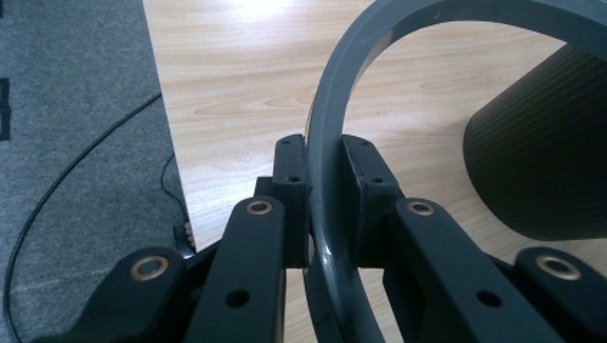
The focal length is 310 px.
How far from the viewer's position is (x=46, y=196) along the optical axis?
0.810 metres

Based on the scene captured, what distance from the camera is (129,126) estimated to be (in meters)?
0.926

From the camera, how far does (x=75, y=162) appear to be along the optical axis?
85.6 cm

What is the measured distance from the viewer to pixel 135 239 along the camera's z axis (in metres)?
0.827

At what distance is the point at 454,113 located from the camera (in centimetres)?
42.0

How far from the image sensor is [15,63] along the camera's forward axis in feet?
2.970

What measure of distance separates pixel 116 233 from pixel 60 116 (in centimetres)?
38.9

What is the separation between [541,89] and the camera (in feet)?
1.021

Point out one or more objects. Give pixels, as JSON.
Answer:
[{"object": "band", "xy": [329, 143]}]

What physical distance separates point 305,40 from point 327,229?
0.357 metres

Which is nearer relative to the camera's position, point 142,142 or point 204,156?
point 204,156

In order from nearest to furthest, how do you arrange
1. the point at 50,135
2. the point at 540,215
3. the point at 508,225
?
the point at 540,215 < the point at 508,225 < the point at 50,135

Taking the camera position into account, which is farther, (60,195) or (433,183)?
(60,195)

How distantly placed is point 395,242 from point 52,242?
3.202 feet

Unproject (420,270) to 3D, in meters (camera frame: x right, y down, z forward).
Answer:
(0.024, 0.020, 0.063)

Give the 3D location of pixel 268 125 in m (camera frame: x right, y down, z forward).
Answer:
(-0.038, -0.051, 0.341)

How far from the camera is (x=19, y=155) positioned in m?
0.828

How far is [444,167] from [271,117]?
8.67 inches
